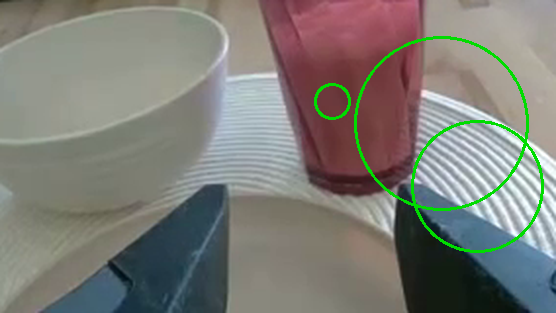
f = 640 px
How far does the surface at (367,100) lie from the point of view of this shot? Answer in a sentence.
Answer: I'd say 0.294 m.
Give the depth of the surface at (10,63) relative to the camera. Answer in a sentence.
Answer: The surface at (10,63) sits about 0.370 m away.
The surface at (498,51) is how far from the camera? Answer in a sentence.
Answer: I'd say 0.433 m.
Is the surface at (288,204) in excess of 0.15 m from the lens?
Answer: yes
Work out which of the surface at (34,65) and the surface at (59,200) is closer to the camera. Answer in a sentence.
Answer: The nearer one is the surface at (59,200).
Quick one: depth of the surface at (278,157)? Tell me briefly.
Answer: Roughly 0.366 m from the viewpoint.
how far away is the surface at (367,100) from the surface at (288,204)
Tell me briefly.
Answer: Just about 0.067 m.
